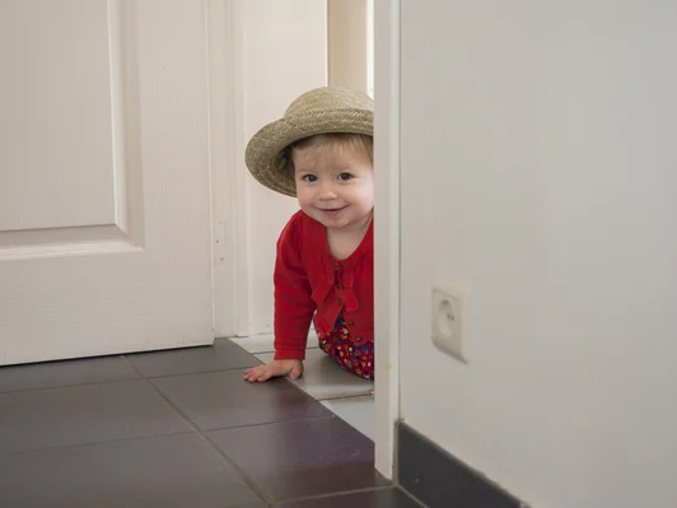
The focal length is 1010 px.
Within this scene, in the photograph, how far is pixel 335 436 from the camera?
1.45m

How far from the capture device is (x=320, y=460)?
4.43ft

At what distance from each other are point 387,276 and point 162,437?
438 mm

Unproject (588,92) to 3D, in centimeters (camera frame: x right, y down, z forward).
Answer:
(21, -14, 86)

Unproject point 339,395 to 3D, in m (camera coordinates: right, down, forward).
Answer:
(0.00, 0.23, 1.68)

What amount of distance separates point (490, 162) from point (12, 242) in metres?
1.11

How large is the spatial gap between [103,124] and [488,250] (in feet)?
3.43

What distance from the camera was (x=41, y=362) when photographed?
188cm

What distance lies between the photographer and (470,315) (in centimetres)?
108

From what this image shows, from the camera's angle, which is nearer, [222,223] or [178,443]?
[178,443]

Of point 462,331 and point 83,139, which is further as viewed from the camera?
point 83,139

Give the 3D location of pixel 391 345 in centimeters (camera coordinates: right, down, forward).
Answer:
(7, 11, 126)

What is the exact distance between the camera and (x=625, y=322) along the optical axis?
2.70 feet

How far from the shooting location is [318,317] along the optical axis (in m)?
1.83

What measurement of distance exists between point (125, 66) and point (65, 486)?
2.93ft

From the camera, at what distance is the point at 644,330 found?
2.63ft

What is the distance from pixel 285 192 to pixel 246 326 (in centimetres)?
35

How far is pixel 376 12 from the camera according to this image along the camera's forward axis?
48.9 inches

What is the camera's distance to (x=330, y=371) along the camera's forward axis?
1.83m

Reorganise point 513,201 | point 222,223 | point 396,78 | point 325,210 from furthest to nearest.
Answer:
1. point 222,223
2. point 325,210
3. point 396,78
4. point 513,201

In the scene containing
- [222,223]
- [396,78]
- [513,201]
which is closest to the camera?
[513,201]

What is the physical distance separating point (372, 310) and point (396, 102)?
0.59 m

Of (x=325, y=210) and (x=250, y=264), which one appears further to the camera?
(x=250, y=264)
